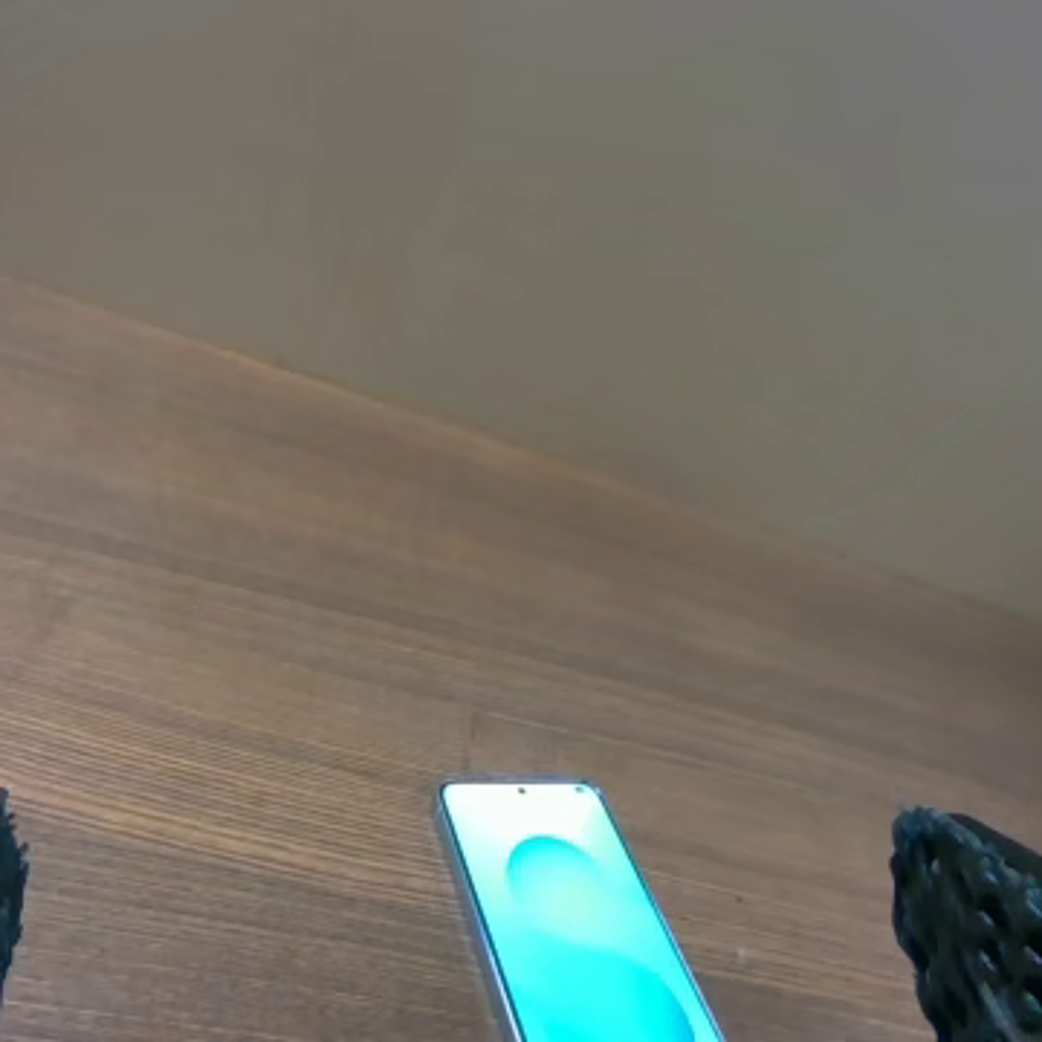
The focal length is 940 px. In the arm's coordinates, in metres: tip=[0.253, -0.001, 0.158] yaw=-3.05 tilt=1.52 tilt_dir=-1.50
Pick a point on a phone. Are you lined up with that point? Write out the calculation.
Phone: at (580, 953)
Going straight down, the gripper lands: below the image
Offset right in the image ≈ 0.098 m
Offset up in the image ≈ 0.126 m
Image right, in the arm's axes = (cos(yaw), sin(yaw)) = (cos(-3.05), sin(-3.05)) = (-0.996, -0.091)
Image up, in the arm's axes = (-sin(yaw), cos(yaw)) = (0.091, -0.996)
Move = offset right * image right + offset up * image up = 0.098 * (-0.996, -0.091) + 0.126 * (0.091, -0.996) = (-0.086, -0.134) m
Goal = tip + move = (0.253, -0.001) + (-0.086, -0.134) = (0.167, -0.135) m
Distance to move = sqrt((-0.086)^2 + (-0.134)^2) = 0.159 m
Lined up (within 0.02 m)? 0.159 >= 0.02, so no
